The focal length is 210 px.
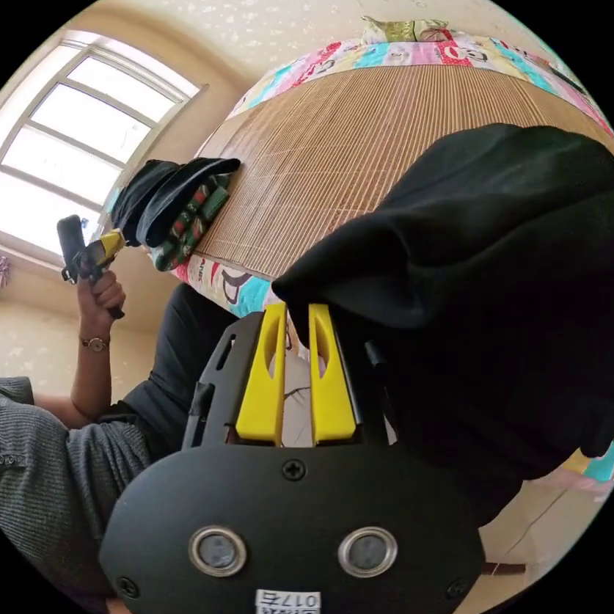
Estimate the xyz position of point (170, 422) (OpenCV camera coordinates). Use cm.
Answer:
(-27.7, 23.8, 32.8)

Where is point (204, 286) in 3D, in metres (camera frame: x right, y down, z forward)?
(-0.245, -0.050, 0.457)

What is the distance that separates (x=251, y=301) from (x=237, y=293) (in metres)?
0.05

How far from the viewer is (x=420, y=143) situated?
0.26m

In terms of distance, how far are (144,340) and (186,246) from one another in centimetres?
136.5

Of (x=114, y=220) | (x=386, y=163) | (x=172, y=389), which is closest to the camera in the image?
(x=386, y=163)

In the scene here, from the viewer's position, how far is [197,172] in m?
0.51

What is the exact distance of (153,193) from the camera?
20.76 inches

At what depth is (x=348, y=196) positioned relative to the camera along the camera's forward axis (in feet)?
0.98

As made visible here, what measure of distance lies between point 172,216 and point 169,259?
0.12 m

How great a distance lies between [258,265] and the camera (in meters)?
0.35

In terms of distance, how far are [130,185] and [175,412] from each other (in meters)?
0.85

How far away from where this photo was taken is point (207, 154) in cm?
78.5

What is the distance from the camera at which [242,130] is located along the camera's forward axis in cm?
65.2

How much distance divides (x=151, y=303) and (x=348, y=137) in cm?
174.3

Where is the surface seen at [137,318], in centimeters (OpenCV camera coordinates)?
(-138.3, 9.0, 134.3)

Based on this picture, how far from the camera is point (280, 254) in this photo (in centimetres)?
33.5

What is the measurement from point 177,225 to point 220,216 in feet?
0.42

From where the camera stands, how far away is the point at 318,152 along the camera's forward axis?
36.5 centimetres

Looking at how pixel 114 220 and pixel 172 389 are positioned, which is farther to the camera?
pixel 114 220

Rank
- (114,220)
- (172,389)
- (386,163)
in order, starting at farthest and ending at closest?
(114,220), (172,389), (386,163)

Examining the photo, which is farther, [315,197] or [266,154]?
[266,154]

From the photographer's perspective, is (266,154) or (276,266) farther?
(266,154)
